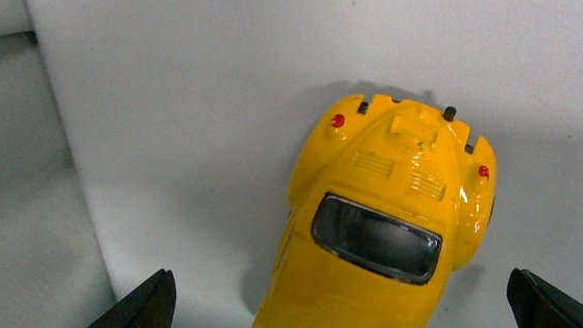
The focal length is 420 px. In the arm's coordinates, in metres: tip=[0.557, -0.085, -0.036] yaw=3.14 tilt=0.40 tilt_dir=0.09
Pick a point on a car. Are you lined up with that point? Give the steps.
Car: pixel (377, 262)
Going straight down, the gripper lands at: (334, 272)
Offset right in the image ~ 0.011 m
Offset up in the image ~ 0.014 m
Image right, in the arm's axes = (cos(yaw), sin(yaw)) = (cos(3.14), sin(3.14)) = (-1.000, 0.002)
Image up, in the arm's axes = (-sin(yaw), cos(yaw)) = (-0.002, -1.000)
Move = offset right * image right + offset up * image up = 0.011 * (-1.000, 0.002) + 0.014 * (-0.002, -1.000) = (-0.011, -0.014) m
Goal = tip + move = (0.557, -0.085) + (-0.011, -0.014) = (0.546, -0.099) m
Length of the move = sqrt((-0.011)**2 + (-0.014)**2) = 0.018 m
Lined up (within 0.02 m)? 0.018 < 0.02, so yes
